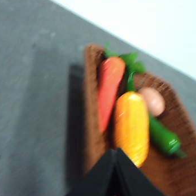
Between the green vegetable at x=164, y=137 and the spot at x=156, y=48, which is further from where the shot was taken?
the spot at x=156, y=48
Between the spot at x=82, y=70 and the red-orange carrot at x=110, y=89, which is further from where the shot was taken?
the spot at x=82, y=70
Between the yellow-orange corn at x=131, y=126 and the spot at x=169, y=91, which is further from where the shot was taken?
the spot at x=169, y=91
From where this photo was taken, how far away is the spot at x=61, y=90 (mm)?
407mm
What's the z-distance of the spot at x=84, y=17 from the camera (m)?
0.729m
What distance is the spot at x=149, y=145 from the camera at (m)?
0.397m
